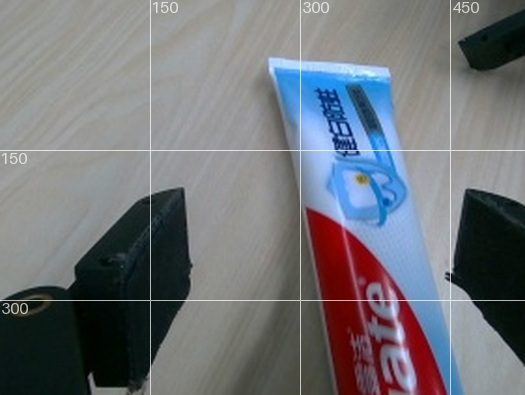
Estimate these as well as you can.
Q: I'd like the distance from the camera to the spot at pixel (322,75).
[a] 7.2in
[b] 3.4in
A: [a]
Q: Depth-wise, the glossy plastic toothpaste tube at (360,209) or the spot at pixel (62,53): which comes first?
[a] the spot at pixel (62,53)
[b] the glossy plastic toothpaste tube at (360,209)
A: [b]
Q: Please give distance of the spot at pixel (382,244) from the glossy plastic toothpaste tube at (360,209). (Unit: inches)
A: 0.6in.
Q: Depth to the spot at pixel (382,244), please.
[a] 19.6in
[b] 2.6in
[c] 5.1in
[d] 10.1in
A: [c]
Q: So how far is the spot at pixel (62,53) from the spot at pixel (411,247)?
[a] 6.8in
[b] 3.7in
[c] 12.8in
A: [a]
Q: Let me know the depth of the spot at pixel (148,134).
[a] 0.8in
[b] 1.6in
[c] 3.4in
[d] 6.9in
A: [d]
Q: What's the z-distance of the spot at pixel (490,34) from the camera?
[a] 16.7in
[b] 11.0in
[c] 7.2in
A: [c]
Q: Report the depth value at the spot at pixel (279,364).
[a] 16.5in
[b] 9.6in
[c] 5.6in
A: [c]
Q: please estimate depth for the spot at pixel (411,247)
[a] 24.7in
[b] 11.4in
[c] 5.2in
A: [c]
